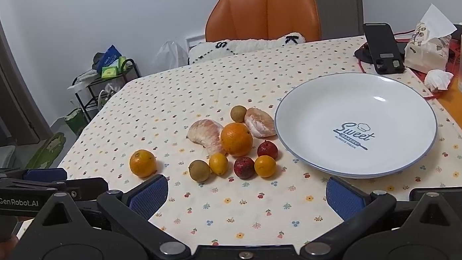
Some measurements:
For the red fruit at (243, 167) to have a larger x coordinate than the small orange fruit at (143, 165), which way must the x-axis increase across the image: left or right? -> Right
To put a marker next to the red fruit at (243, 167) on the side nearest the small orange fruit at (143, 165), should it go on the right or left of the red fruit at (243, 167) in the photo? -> Left
